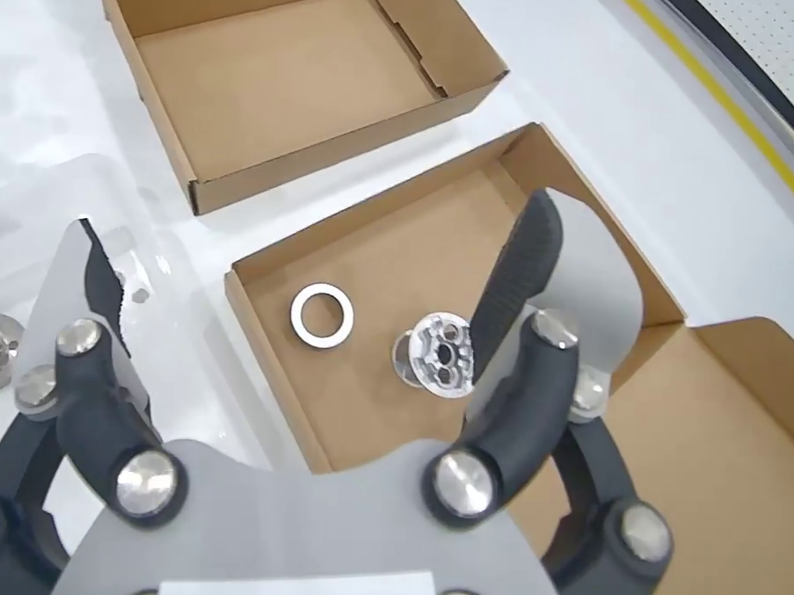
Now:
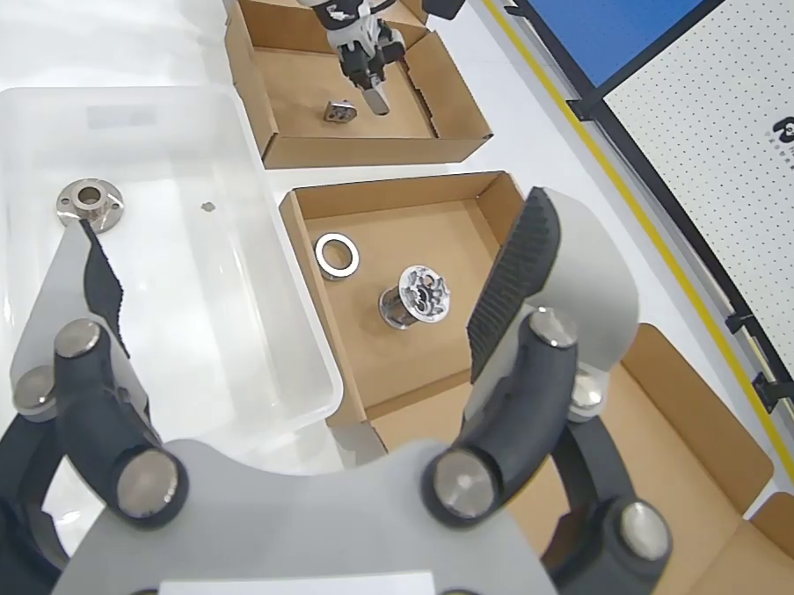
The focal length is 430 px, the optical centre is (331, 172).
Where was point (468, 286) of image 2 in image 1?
hidden
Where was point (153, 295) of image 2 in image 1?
hidden
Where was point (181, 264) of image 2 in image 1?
hidden
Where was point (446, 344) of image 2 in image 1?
hidden
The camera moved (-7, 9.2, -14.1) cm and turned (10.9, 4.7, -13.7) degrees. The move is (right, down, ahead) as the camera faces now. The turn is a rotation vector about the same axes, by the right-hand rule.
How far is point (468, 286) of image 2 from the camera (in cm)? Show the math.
In image 1: hidden, so can't triangulate
Estimated depth ≈ 48.4 cm
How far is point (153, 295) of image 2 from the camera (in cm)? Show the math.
In image 1: hidden, so can't triangulate
Estimated depth ≈ 35.7 cm
